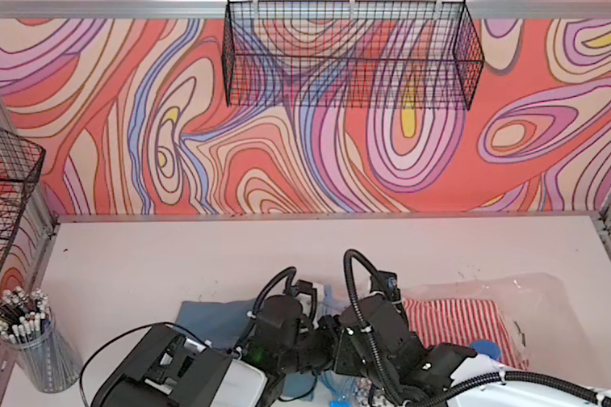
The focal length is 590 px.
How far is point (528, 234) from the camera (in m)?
1.26
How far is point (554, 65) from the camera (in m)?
1.02
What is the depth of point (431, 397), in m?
0.63
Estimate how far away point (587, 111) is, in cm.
108.4
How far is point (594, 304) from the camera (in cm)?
109.7
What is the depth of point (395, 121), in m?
1.11
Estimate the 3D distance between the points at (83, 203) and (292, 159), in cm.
45.2
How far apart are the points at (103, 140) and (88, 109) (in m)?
0.07
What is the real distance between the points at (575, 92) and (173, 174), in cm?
76.5
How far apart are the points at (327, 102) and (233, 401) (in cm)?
61.0
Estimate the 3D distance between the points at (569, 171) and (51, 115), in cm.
100.1
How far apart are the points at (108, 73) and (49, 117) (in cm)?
15.2
